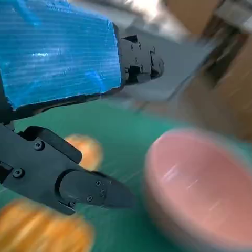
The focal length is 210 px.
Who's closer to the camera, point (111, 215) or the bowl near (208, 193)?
That would be point (111, 215).

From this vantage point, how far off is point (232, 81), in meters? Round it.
Close to 2.47 meters.

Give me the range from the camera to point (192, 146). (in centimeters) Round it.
Close to 38 centimeters.

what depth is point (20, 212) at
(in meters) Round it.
0.23 meters or so.

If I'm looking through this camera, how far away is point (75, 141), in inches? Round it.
I'd say 13 inches.

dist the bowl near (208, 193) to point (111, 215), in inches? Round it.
7 inches or so.

